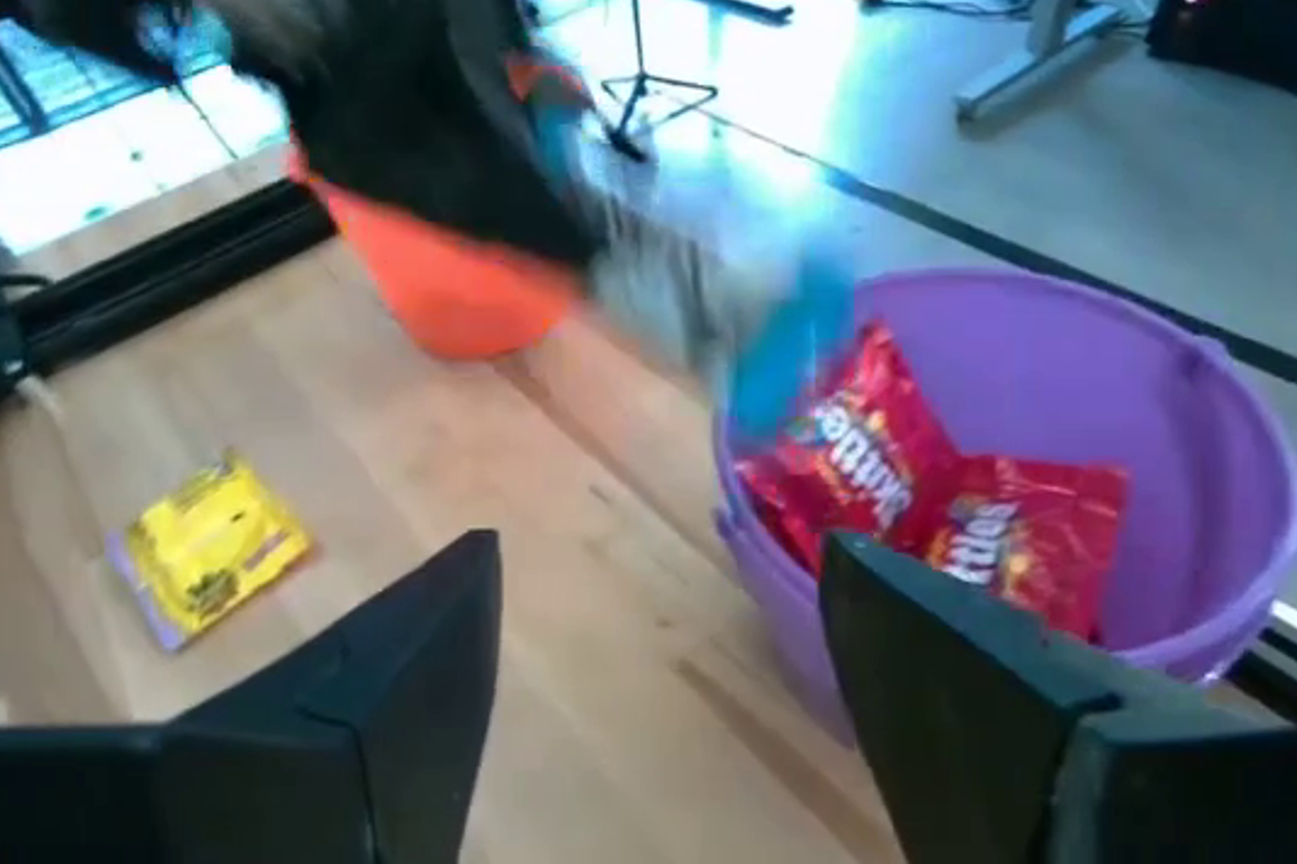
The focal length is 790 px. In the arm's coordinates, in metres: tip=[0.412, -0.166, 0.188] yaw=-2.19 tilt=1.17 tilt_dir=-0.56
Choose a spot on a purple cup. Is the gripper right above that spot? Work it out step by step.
Purple cup: pixel (1120, 405)
Where the gripper would land: below the picture
Gap right in the picture ≈ 0.142 m
Gap up in the picture ≈ 0.120 m
Picture right, in the arm's axes = (cos(yaw), sin(yaw)) = (cos(-2.19), sin(-2.19)) = (-0.580, -0.814)
Picture up, in the arm's axes = (-sin(yaw), cos(yaw)) = (0.814, -0.580)
Move = gap right · picture right + gap up · picture up = 0.142 · (-0.580, -0.814) + 0.120 · (0.814, -0.580) = (0.015, -0.185) m
Target = tip + move = (0.412, -0.166) + (0.015, -0.185) = (0.427, -0.351) m
Distance to move = √(0.015² + (-0.185)²) = 0.186 m
Lined up (within 0.02 m)? 0.186 ≥ 0.02, so no
